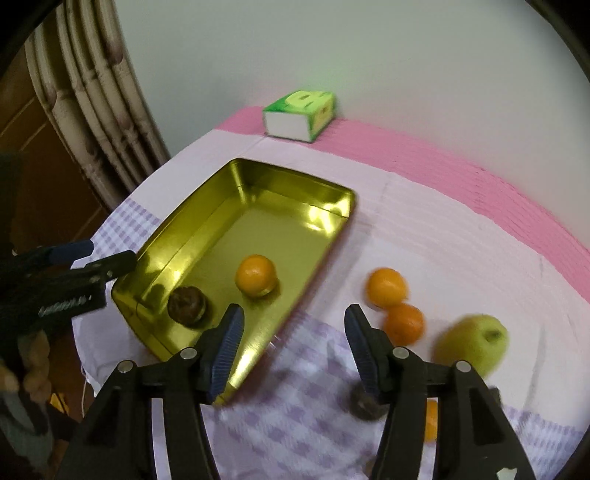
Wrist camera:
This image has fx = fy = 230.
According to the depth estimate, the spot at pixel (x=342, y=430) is 0.14 m from the camera.
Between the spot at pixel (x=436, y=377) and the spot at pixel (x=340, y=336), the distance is 0.13 m.
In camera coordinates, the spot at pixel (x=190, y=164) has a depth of 0.37 m.
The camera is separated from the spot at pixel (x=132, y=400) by 0.05 m.
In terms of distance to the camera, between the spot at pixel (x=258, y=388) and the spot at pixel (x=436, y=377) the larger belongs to the spot at pixel (x=258, y=388).
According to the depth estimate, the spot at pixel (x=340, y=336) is 0.19 m from the camera.
